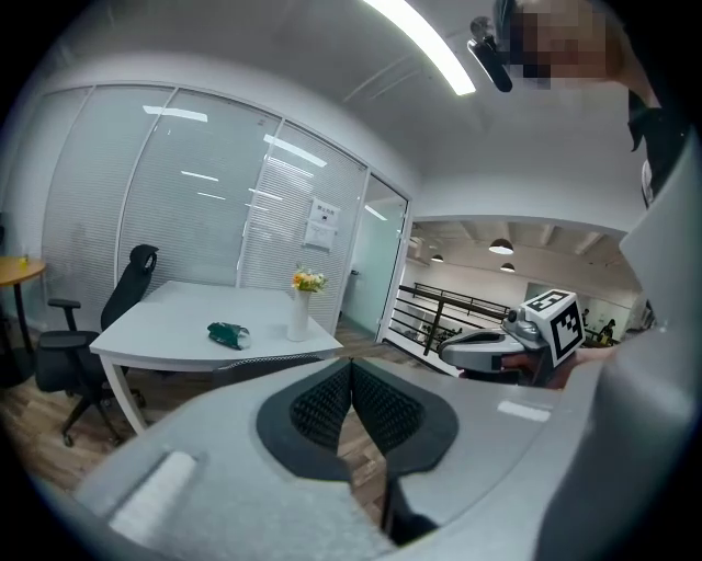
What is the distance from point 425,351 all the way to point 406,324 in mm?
526

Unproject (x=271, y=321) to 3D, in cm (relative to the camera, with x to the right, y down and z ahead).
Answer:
(-42.2, 23.6, 83.8)

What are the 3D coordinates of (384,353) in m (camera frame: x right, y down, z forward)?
(0.518, 1.087, 2.236)

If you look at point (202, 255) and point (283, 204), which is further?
point (283, 204)

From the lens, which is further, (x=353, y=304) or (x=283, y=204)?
(x=353, y=304)

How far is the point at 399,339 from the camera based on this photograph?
103.66 inches

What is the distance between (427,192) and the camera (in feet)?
7.884

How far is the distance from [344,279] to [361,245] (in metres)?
1.291

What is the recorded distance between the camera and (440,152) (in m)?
2.222

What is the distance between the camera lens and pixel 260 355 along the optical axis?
0.534 m

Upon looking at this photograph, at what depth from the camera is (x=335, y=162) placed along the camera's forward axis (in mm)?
1619

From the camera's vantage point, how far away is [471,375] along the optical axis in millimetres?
167

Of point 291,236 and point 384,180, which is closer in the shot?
point 291,236

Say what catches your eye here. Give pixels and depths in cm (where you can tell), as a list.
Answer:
- tabletop [165, 323]
- backrest [263, 363]: 45.1 cm

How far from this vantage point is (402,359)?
6.941 feet

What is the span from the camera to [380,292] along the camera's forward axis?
107.45 inches

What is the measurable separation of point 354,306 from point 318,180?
88.93 inches

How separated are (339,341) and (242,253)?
1773mm
